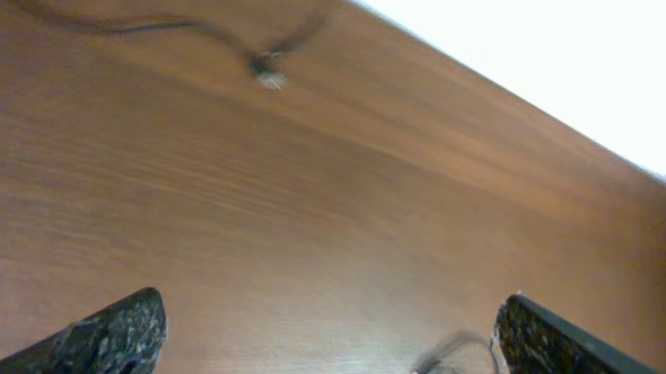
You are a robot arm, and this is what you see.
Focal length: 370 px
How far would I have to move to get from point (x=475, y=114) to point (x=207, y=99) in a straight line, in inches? 13.5 inches.
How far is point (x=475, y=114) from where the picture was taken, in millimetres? 489 millimetres.
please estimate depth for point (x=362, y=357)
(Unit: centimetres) 41.9 centimetres.
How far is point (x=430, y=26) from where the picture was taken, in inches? 16.3 inches.
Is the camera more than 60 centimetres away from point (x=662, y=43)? No.
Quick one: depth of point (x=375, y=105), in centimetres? 41.7 centimetres.
